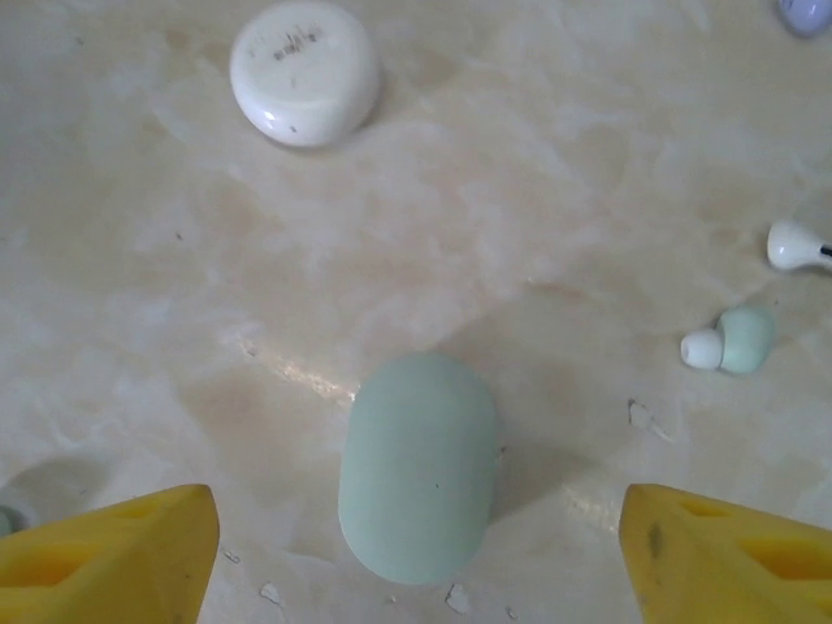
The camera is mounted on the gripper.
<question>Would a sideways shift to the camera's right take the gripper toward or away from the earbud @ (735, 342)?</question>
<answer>toward</answer>
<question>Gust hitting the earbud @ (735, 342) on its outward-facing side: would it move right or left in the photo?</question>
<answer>left</answer>
